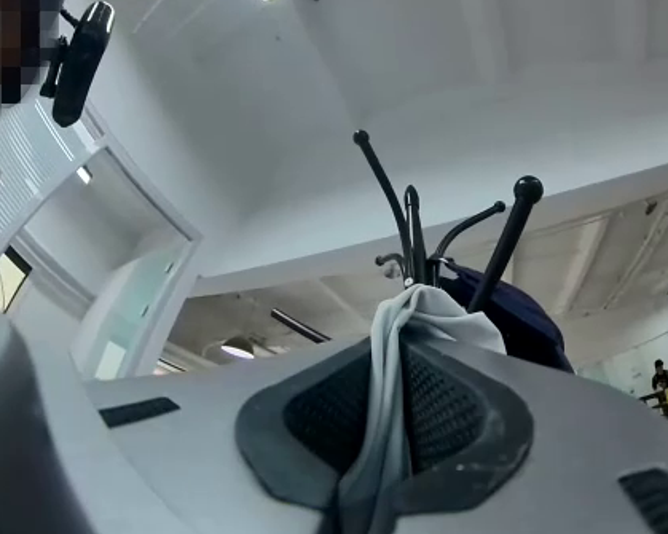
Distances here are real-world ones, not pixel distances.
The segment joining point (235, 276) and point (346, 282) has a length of 265cm.
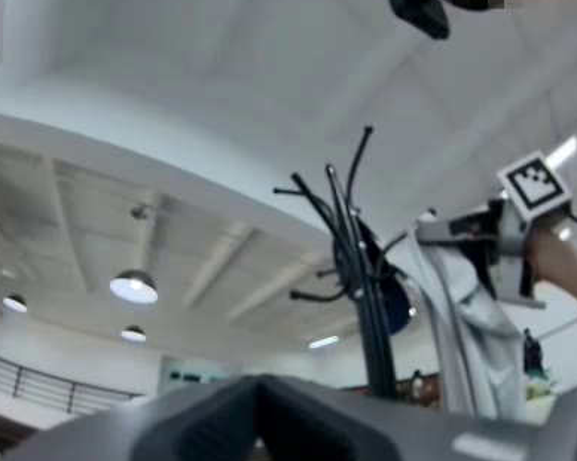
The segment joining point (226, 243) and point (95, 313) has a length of 389cm.
